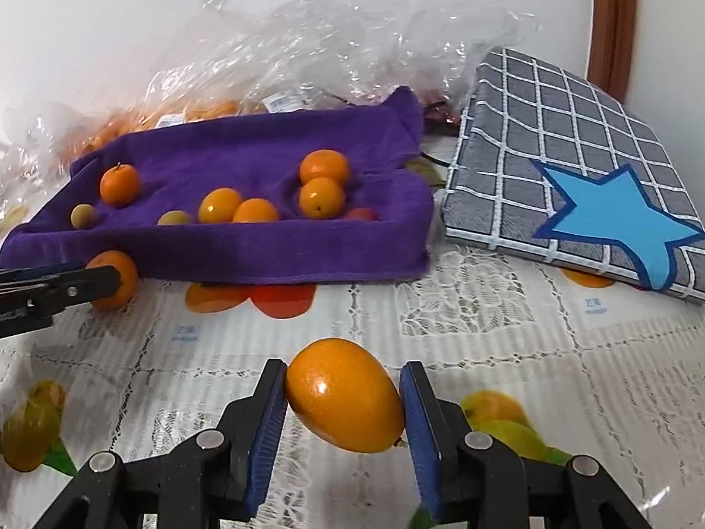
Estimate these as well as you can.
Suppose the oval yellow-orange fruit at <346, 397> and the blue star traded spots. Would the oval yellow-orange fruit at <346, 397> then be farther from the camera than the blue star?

yes

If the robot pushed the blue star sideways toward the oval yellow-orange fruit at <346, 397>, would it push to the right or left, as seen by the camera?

left

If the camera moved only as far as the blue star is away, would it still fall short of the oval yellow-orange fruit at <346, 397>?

no

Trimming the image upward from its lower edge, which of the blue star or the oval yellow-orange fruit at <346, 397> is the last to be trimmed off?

the blue star

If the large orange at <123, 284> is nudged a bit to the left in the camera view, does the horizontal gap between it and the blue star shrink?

no

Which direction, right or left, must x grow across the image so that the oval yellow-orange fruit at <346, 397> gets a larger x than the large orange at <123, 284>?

right

